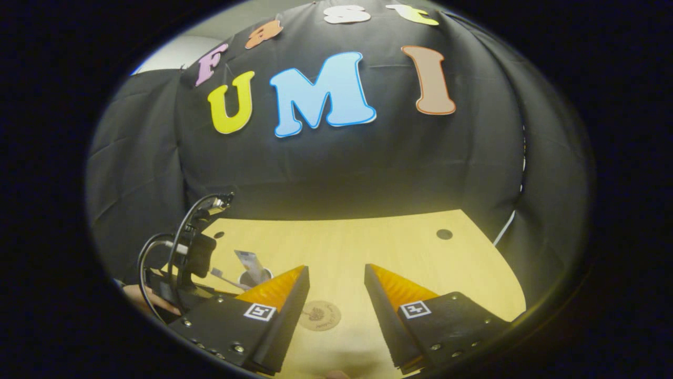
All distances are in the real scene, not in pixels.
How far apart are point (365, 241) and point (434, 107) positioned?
1.750 feet

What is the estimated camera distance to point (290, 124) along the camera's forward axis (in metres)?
0.54

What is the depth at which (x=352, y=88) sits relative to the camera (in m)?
0.42

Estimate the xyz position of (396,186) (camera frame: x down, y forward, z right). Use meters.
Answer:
(-0.033, 0.558, 0.204)

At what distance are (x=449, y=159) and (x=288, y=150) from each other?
57.4 cm

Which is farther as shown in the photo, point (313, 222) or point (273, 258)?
point (313, 222)

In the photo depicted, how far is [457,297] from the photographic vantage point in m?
0.06

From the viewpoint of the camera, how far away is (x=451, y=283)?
26.9 centimetres

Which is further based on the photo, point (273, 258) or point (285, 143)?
point (285, 143)

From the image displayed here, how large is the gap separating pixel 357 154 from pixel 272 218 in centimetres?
50.9

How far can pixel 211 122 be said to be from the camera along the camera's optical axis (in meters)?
0.58

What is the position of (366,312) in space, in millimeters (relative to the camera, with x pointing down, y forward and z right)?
(273, 261, 60)

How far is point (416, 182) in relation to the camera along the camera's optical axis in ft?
1.77

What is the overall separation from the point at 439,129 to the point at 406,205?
0.33m

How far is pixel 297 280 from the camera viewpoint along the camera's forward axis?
0.376 ft

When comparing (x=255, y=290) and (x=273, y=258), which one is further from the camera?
(x=273, y=258)

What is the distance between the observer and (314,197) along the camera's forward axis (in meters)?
0.64

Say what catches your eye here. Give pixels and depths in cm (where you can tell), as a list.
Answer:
- coaster [319, 315]: 26.5 cm
- cup [247, 279]
